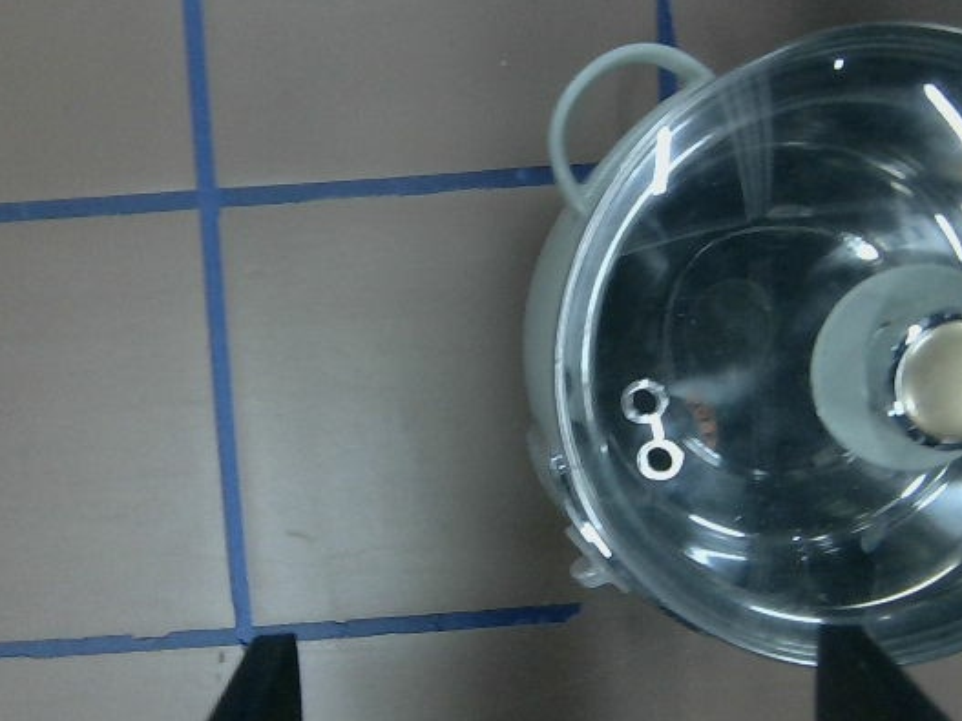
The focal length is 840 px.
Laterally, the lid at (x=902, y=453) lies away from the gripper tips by 12.6cm right.
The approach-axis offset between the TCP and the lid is 12.2cm.
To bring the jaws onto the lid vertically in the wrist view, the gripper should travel 0.9cm up.
